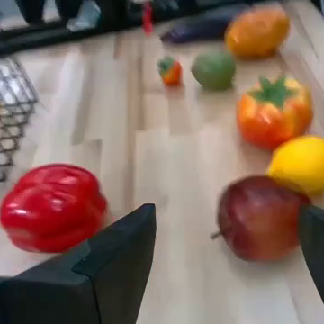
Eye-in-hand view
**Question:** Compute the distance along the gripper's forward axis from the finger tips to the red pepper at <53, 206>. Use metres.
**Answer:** about 0.116 metres

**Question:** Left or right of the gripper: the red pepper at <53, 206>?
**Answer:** left

